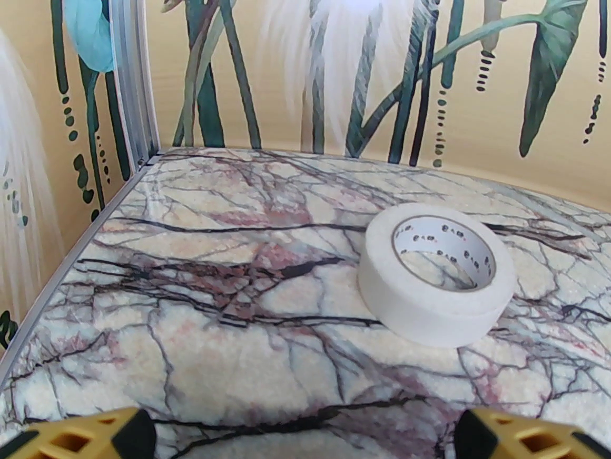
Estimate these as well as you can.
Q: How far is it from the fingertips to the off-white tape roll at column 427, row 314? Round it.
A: around 13 cm
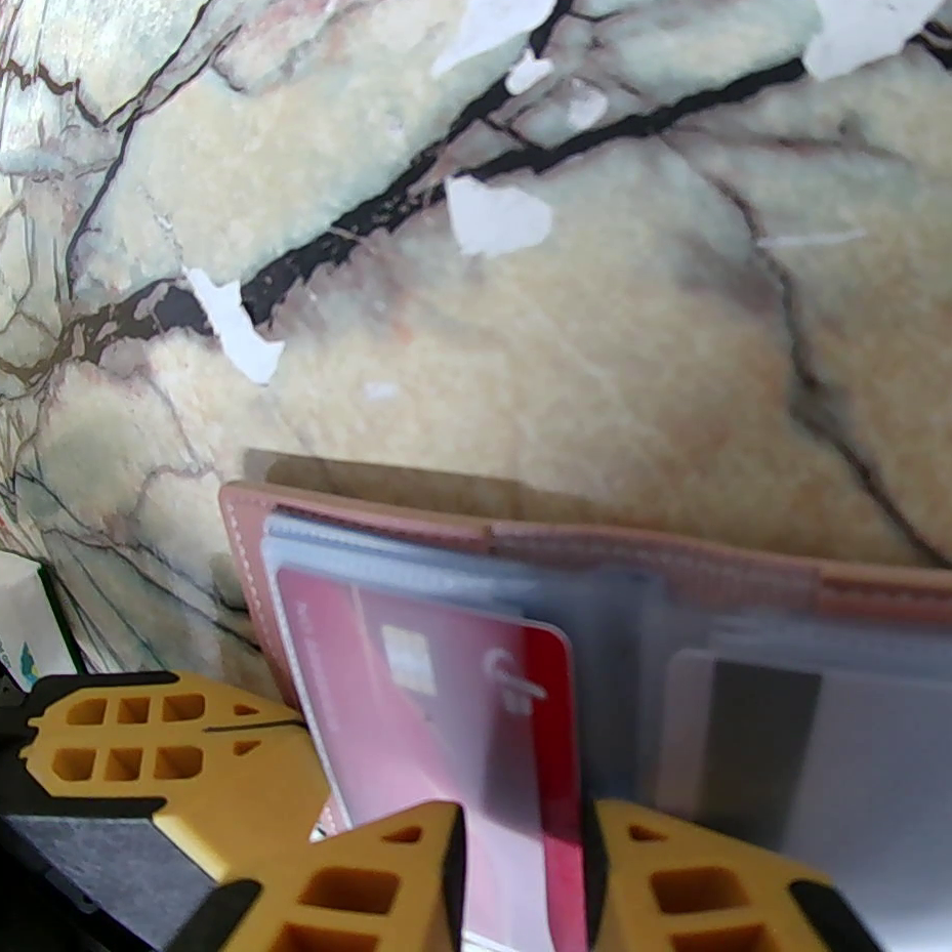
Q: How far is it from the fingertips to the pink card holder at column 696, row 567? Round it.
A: around 4 cm
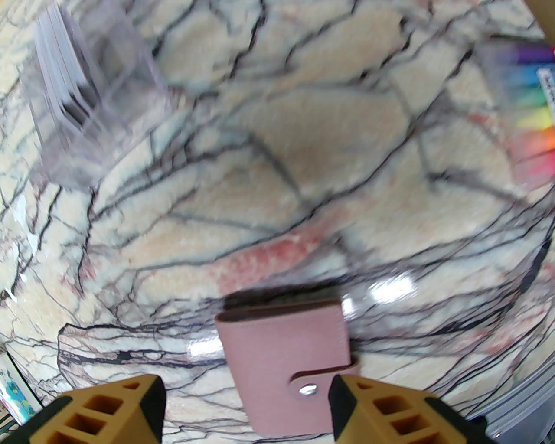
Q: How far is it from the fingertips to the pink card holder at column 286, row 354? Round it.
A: around 7 cm
